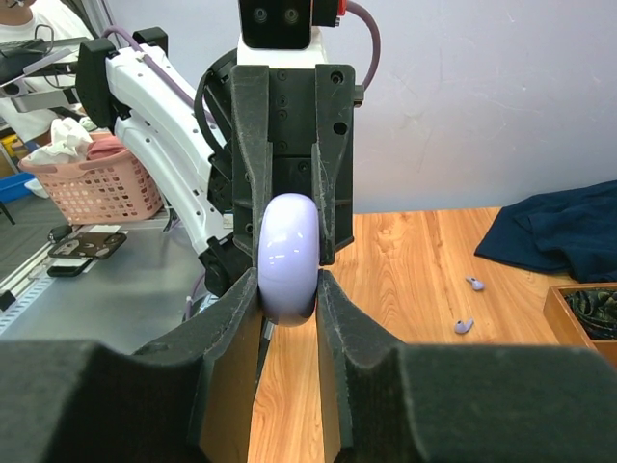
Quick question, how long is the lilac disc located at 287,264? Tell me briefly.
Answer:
Around 4.5 cm long.
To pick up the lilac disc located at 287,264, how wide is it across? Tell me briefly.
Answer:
About 1.9 cm across.
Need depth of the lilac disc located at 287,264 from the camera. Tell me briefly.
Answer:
Roughly 11.8 cm.
